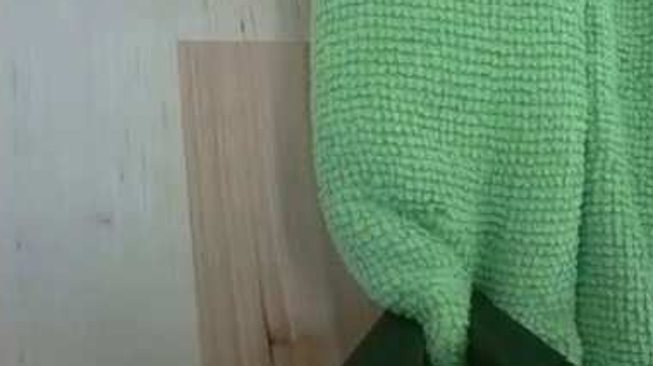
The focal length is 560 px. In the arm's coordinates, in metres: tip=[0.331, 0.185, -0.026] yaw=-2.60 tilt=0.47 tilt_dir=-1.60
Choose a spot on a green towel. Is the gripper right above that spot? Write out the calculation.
Green towel: pixel (590, 64)
Going straight down, the gripper lands at: (428, 316)
Gap right in the picture ≈ 0.030 m
Gap up in the picture ≈ 0.050 m
Picture right, in the arm's axes = (cos(yaw), sin(yaw)) = (cos(-2.60), sin(-2.60)) = (-0.857, -0.516)
Picture up, in the arm's axes = (-sin(yaw), cos(yaw)) = (0.516, -0.857)
Move = gap right * picture right + gap up * picture up = 0.030 * (-0.857, -0.516) + 0.050 * (0.516, -0.857) = (0.000, -0.058) m
New position = tip + move = (0.331, 0.185) + (0.000, -0.058) = (0.331, 0.127) m
Length of the move = sqrt(0.000^2 + (-0.058)^2) = 0.058 m
Lined up (within 0.02 m)? 0.058 >= 0.02, so no
